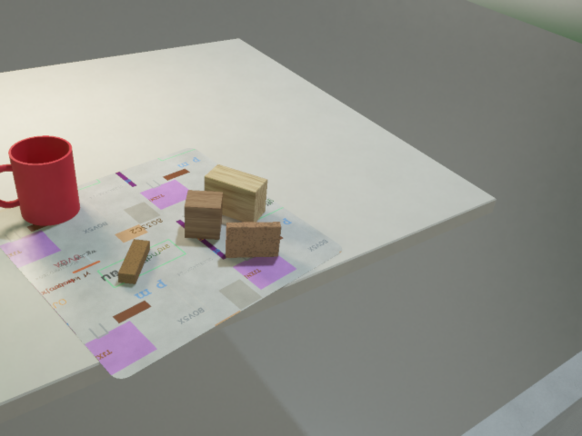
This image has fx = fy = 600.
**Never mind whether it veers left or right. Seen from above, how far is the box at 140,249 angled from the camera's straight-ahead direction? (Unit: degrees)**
0

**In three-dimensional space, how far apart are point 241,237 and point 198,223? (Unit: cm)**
7

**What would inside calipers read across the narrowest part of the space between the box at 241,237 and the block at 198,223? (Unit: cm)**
3

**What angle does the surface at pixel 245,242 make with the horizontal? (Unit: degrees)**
90

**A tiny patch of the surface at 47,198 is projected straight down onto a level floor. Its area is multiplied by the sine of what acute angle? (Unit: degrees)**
0

